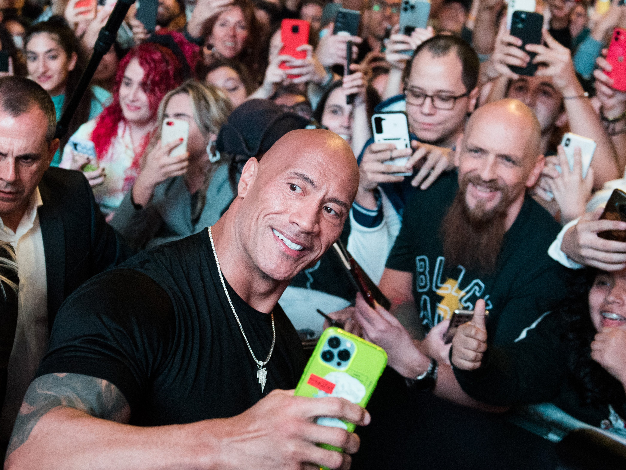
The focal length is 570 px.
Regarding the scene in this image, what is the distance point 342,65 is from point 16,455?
3.47m

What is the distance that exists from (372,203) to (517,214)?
68 centimetres

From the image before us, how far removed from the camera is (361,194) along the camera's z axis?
2.80 meters

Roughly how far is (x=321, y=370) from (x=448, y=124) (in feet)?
7.48

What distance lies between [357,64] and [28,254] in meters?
2.31

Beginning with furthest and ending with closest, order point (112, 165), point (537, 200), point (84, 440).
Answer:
point (112, 165) > point (537, 200) > point (84, 440)

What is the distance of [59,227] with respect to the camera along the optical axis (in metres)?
2.05

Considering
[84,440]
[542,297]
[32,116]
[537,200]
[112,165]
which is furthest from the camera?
[112,165]

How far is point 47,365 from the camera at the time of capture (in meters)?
1.05

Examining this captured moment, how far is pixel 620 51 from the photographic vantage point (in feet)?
9.46

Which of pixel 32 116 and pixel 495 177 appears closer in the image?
pixel 32 116

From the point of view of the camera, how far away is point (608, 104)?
9.95 feet

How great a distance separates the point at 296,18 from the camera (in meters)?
5.09

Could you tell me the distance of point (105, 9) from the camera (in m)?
3.96

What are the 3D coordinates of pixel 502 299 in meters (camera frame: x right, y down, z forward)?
(0.80, 0.27, 2.38)

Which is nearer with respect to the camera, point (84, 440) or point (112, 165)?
point (84, 440)

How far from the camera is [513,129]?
248 centimetres

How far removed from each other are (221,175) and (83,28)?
197 cm

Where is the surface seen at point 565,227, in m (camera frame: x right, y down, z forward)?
(1.01, -0.03, 2.27)

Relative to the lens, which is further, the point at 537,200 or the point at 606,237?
the point at 537,200

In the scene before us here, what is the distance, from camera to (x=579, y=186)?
257 cm

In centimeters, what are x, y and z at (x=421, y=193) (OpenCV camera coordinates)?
(54, -21, 282)

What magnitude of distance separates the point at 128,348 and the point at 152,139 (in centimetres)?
238
